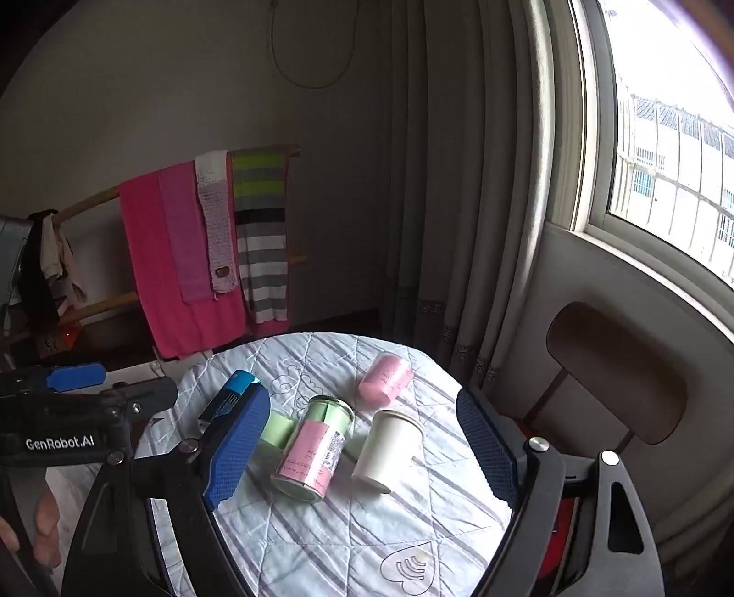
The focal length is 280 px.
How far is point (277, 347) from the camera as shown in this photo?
0.499 metres

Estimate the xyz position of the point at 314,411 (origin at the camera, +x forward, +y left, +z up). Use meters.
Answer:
(0.319, 0.053, -0.114)

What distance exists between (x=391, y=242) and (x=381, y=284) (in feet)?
1.411

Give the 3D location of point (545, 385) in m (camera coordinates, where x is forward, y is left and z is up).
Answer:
(0.724, -0.581, -0.216)

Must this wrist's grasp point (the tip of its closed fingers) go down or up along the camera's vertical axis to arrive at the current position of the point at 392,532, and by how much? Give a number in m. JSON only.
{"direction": "down", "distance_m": 0.196}

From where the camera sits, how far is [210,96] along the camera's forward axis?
86.9cm

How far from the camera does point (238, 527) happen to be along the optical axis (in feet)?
0.770

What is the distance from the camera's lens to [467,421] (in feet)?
0.335

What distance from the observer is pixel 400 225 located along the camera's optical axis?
45.44 inches

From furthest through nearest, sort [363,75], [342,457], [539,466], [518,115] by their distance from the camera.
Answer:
[363,75] > [518,115] > [342,457] > [539,466]

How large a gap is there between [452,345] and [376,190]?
0.923 metres

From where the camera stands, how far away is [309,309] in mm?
1690

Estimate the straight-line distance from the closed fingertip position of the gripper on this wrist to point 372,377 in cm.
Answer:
26.5

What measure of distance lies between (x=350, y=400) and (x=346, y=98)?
58.34 inches

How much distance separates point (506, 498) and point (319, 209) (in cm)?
151.6

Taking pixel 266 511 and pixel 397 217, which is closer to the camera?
pixel 266 511

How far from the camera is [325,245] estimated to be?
154.3 cm

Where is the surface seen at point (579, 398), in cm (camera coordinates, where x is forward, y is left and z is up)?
(59.7, -62.7, -23.7)

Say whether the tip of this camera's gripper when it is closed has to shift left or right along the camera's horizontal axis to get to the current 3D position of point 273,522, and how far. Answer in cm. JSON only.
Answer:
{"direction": "left", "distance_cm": 9.8}

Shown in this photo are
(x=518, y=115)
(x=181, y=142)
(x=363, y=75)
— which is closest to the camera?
(x=518, y=115)

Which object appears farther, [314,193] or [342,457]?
[314,193]

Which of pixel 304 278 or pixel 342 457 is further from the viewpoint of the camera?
pixel 304 278

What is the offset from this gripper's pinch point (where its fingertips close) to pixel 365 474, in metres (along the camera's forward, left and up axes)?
(0.140, -0.006, -0.134)

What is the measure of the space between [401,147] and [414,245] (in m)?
0.413

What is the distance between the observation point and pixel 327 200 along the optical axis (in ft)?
4.658

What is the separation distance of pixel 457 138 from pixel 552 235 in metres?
0.409

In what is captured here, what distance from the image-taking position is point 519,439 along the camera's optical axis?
76 millimetres
